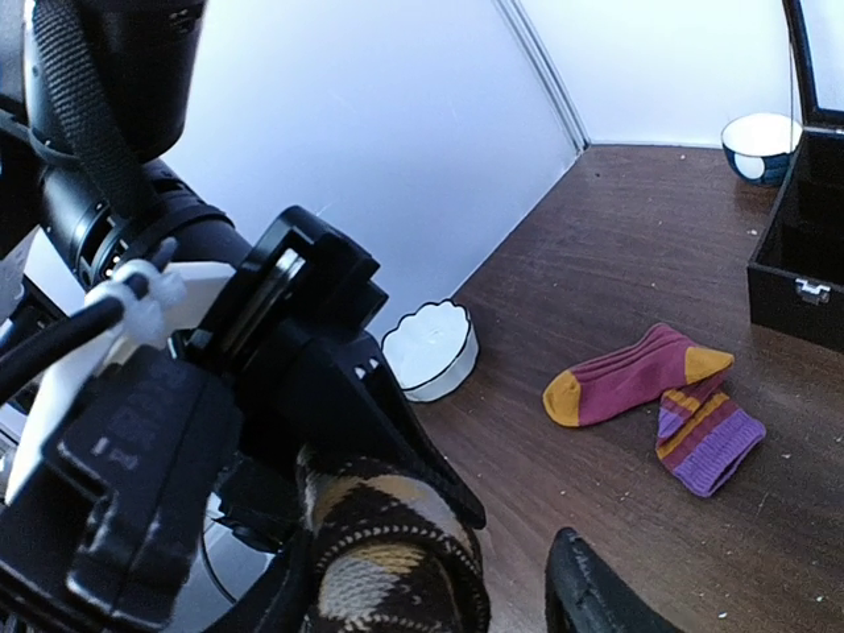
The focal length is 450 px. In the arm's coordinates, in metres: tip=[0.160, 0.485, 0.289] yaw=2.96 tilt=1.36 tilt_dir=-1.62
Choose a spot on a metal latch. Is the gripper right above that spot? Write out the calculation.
Metal latch: pixel (813, 293)
Going straight down, the gripper lands at: (435, 553)
Gap right in the image ≈ 0.225 m
Gap up in the image ≈ 0.177 m
Image right, in the arm's axes = (cos(yaw), sin(yaw)) = (cos(2.96), sin(2.96)) = (-0.984, 0.181)
Image up, in the arm's axes = (-sin(yaw), cos(yaw)) = (-0.181, -0.984)
Move = gap right × image right + gap up × image up = 0.225 × (-0.984, 0.181) + 0.177 × (-0.181, -0.984) = (-0.253, -0.133) m
Goal = tip + move = (0.160, 0.485) + (-0.253, -0.133) = (-0.093, 0.352) m
Length of the move = √((-0.253)² + (-0.133)²) = 0.286 m
Lined up (within 0.02 m)? 0.286 ≥ 0.02, so no
